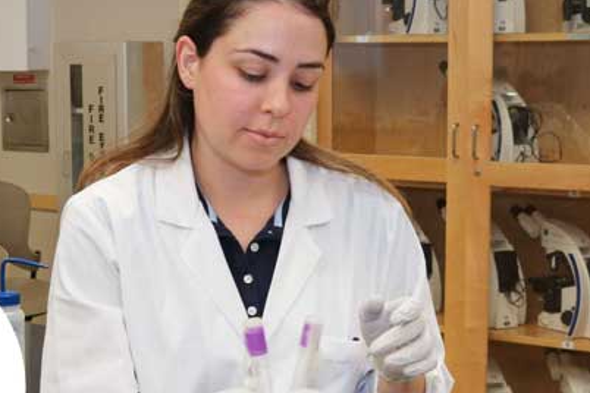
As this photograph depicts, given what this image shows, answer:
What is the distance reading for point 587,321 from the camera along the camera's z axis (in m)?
3.13

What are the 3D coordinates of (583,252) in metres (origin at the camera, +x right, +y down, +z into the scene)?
(0.78, 0.15, 3.15)

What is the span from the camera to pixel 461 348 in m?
3.22

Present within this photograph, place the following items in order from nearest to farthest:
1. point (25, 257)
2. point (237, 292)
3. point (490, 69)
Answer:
1. point (237, 292)
2. point (490, 69)
3. point (25, 257)

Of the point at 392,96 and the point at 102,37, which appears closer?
the point at 392,96

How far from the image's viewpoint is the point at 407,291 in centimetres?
153

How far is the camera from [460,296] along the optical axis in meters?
3.22

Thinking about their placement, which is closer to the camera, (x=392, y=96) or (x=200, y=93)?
(x=200, y=93)

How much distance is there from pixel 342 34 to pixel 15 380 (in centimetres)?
215

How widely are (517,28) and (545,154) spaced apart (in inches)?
14.0

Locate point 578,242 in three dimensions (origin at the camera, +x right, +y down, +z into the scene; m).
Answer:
(0.77, 0.13, 3.15)

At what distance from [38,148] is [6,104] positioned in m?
0.28

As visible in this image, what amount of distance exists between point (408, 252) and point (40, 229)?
3.33m

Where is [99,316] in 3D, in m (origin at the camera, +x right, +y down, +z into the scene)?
(-0.23, 0.14, 1.35)

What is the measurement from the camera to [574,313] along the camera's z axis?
3.16 meters

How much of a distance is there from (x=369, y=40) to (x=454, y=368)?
3.26 ft

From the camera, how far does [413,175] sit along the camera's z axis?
10.8 feet

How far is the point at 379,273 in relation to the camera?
1516mm

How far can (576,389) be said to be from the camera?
319 centimetres

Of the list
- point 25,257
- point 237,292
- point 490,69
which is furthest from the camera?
point 25,257

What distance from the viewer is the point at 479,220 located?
3.18 meters

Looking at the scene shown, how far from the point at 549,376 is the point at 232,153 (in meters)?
2.11
